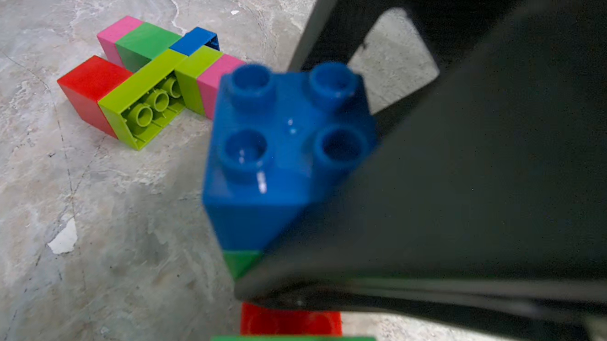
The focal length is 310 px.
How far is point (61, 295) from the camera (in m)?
0.16
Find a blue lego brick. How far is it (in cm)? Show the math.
Position in the image: (198, 38)
Opposite edges: (170, 46), (217, 36)
Size in the image = √((217 - 170)² + (46 - 36)²) = 48 px
Real size ≈ 3.5 cm
Distance = focal length · real size / size in the image = 310 · 3.5 / 48 = 22.6 cm
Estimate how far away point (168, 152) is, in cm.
20.9
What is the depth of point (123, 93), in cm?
19.6
